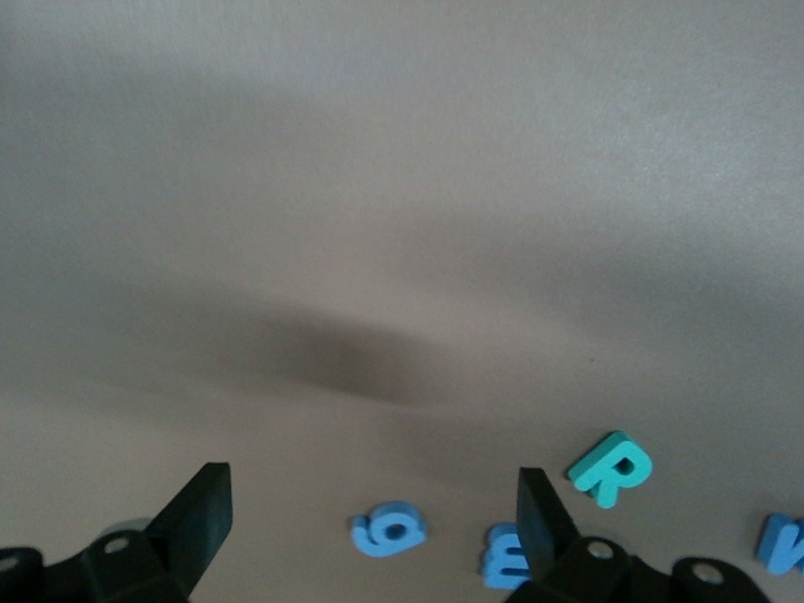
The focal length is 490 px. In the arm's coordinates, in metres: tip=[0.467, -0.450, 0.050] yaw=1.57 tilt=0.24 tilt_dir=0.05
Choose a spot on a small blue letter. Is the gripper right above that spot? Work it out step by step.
Small blue letter: pixel (395, 528)
Where the gripper would land: (381, 403)
Gap right in the image ≈ 0.005 m
Gap up in the image ≈ -0.071 m
Image right, in the arm's axes = (cos(yaw), sin(yaw)) = (cos(1.57), sin(1.57)) = (0.001, 1.000)
Image up, in the arm's axes = (-sin(yaw), cos(yaw)) = (-1.000, 0.001)
Move = gap right * image right + gap up * image up = 0.005 * (0.001, 1.000) + (-0.071) * (-1.000, 0.001) = (0.071, 0.005) m
New position = tip + move = (0.467, -0.450) + (0.071, 0.005) = (0.538, -0.445) m
Length of the move = sqrt(0.071^2 + 0.005^2) = 0.071 m
Lined up (within 0.02 m)? 0.071 >= 0.02, so no
